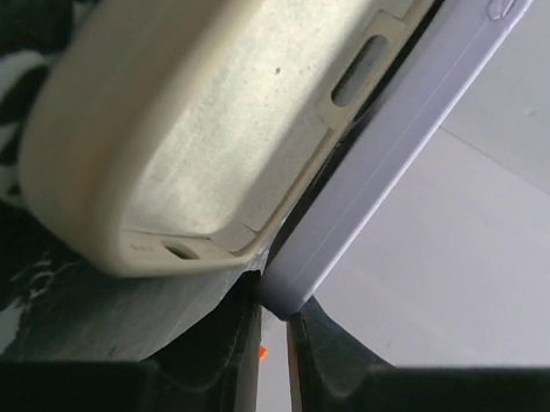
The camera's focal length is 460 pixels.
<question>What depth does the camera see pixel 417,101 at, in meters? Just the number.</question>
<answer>0.100</answer>
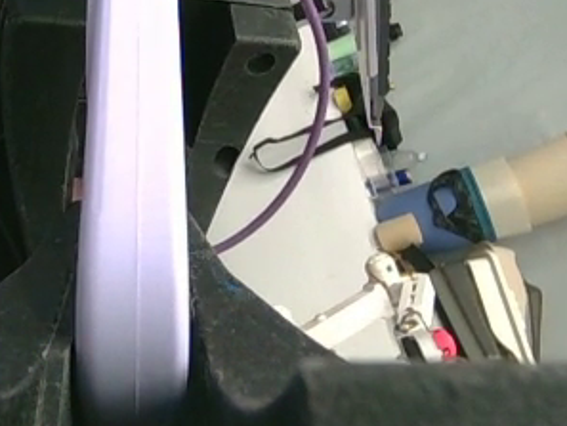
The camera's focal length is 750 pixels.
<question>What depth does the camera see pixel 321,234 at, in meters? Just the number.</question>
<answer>2.380</answer>
